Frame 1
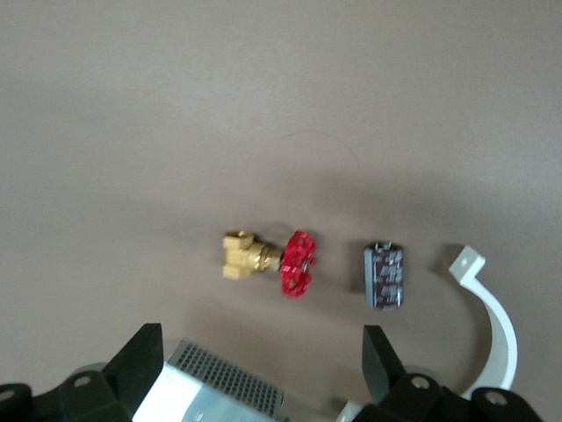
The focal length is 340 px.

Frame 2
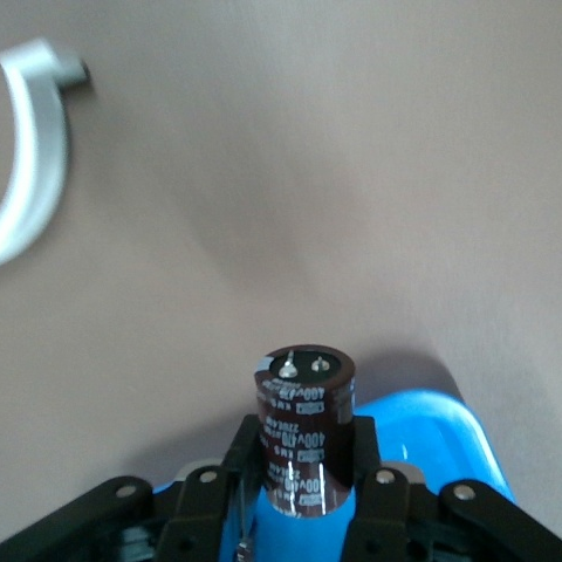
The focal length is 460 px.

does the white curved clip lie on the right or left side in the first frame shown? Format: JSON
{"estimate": "right"}
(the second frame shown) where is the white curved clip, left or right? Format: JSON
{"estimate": "left"}
